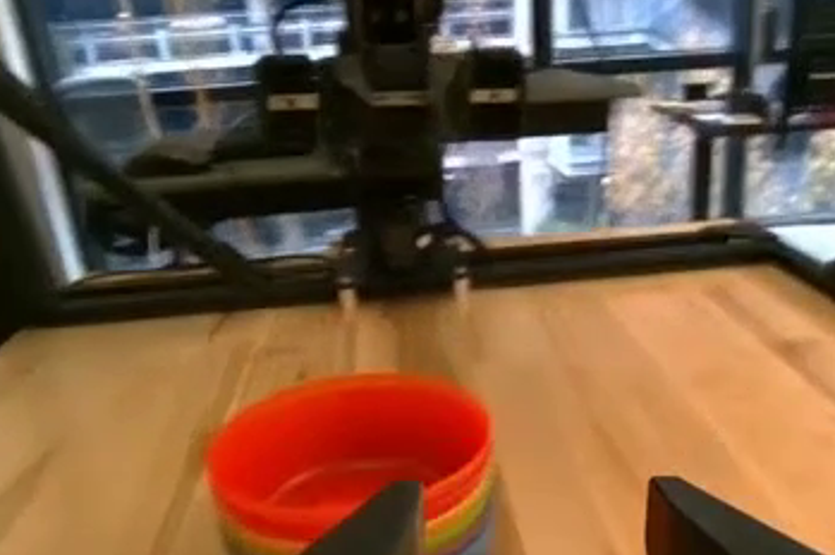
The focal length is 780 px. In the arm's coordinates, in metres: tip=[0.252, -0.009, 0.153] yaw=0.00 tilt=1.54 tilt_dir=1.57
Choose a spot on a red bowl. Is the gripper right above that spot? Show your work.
Red bowl: at (348, 434)
Spot straight below the gripper: below the image
Error right in the image ≈ -0.074 m
Error up in the image ≈ 0.239 m
Image right, in the arm's axes = (cos(yaw), sin(yaw)) = (cos(0.00), sin(0.00)) = (1.000, 0.000)
Image up, in the arm's axes = (-sin(yaw), cos(yaw)) = (0.000, 1.000)
Move = error right × image right + error up × image up = -0.074 × (1.000, 0.000) + 0.239 × (0.000, 1.000) = (-0.074, 0.239) m
Goal = tip + move = (0.252, -0.009) + (-0.074, 0.239) = (0.178, 0.230) m
Length of the move = √((-0.074)² + 0.239²) = 0.250 m
Lined up (within 0.02 m)? 0.250 ≥ 0.02, so no
